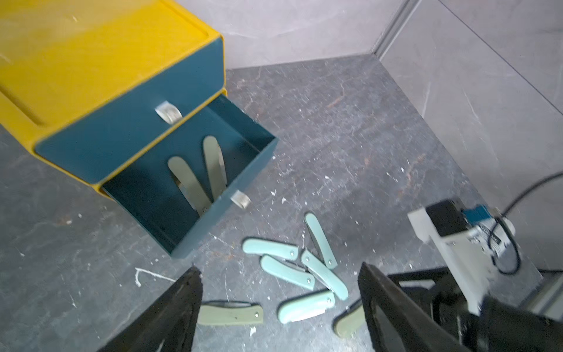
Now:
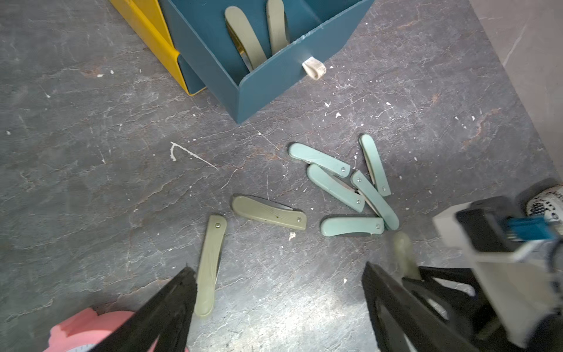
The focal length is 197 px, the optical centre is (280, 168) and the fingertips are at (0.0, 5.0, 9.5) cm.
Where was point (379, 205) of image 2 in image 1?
[328, 279]
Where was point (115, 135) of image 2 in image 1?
[84, 276]
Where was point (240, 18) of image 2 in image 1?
[181, 165]
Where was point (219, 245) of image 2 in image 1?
out of view
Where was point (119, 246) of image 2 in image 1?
out of view
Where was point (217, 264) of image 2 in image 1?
out of view
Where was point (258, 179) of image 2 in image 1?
[217, 282]
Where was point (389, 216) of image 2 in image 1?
[338, 287]
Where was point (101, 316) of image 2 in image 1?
out of view
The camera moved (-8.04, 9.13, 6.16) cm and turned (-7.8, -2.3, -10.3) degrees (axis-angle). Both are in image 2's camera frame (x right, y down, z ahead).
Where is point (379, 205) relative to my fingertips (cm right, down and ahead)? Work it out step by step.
In image 1: (328, 279)
Lens distortion: small
Corrected for the turn = (328, 279) rotated by (7.8, 2.3, 10.3) degrees = (316, 254)
Shift in x = 316 - 379 = -63 px
Pixels from centre = 316 - 280 = 36 px
Depth = (focal length × move right - pixels from centre × move ahead) / shift = (197 × (-8.04) - 36 × 6.16) / (-63) = (-1583.88 - 221.76) / (-63) = -1805.64 / (-63) = 28.7 cm
Right of the camera ≈ 14.3 cm
Down from the camera ≈ 5.0 cm
Offset = (right, down, depth) - fingertips = (14.3, 5.0, 28.7) - (0.0, 5.0, 9.5) = (14.3, 0.0, 19.2) cm
Between the fingers? no
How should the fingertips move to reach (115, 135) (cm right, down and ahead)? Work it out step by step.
In image 1: (84, 276)
Lens distortion: small, but non-square pixels can throw off triangulation
Depth ≈ 24.4 cm
Right of the camera ≈ -20.5 cm
Down from the camera ≈ -3.8 cm
Offset = (right, down, depth) - fingertips = (-20.5, -3.8, 24.4) - (0.0, 5.0, 9.5) = (-20.5, -8.8, 14.9) cm
Between the fingers? no
